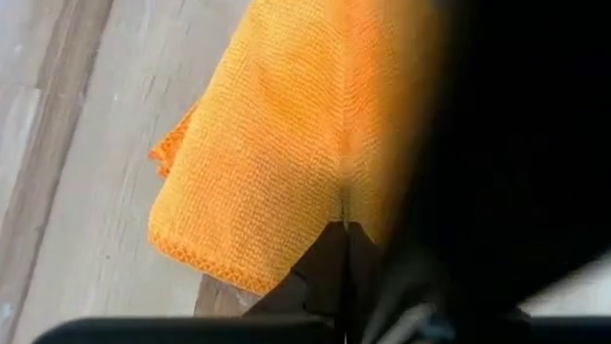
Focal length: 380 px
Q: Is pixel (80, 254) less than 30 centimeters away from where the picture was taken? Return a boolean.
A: true
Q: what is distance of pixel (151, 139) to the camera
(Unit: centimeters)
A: 14.8 centimeters.
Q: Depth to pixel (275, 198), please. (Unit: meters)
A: Pixel (275, 198) sits about 0.127 meters away.
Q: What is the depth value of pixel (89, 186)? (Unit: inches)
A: Somewhere near 5.8 inches.
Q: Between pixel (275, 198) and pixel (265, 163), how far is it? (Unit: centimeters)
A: Just about 1.2 centimeters.
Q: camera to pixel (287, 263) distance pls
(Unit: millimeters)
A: It's about 125 millimeters away.
